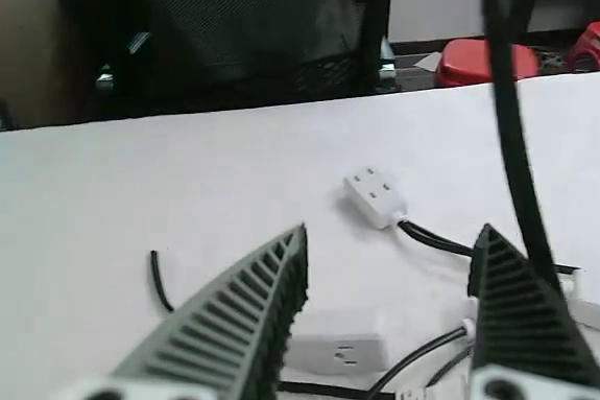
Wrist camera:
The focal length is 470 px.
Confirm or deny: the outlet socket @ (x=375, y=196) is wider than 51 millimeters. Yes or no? no
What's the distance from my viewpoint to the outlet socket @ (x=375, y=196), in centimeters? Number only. 34.1
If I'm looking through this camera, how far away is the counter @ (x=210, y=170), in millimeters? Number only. 402
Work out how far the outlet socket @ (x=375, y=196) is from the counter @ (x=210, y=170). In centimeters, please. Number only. 14.9
